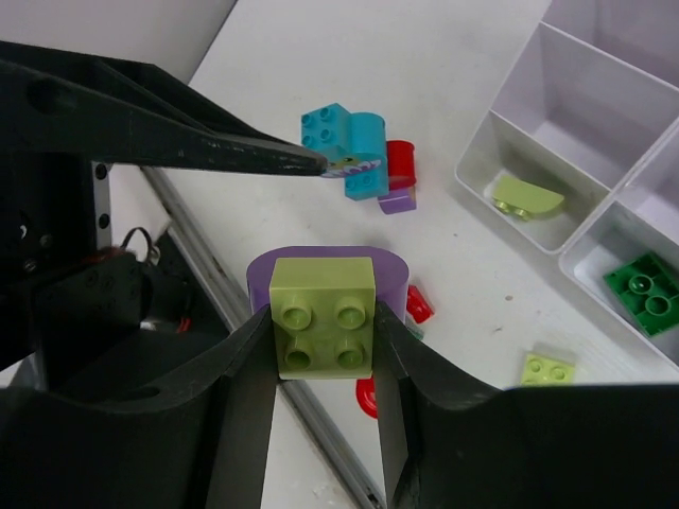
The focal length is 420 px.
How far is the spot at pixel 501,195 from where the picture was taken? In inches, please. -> Estimated at 13 in.
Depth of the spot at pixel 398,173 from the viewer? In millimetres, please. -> Somewhere near 349 mm.
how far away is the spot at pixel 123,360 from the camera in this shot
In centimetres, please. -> Maybe 17 cm.
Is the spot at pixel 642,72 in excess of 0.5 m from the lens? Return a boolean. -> false
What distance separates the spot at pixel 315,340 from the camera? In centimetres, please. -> Estimated at 13 cm.
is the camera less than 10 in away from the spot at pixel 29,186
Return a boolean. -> true
